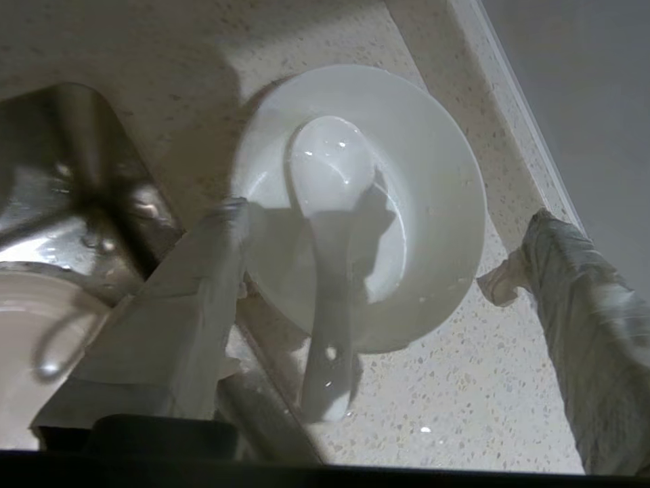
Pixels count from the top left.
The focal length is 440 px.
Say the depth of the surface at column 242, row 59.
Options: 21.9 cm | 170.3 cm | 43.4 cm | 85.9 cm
21.9 cm
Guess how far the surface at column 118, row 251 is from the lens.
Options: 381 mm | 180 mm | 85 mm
381 mm
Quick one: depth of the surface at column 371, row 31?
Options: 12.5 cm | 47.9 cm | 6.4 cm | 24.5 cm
24.5 cm
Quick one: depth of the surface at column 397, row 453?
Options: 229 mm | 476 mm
229 mm
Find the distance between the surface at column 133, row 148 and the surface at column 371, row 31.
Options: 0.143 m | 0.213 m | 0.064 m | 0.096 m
0.143 m
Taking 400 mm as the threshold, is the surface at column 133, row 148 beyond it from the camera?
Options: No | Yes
No
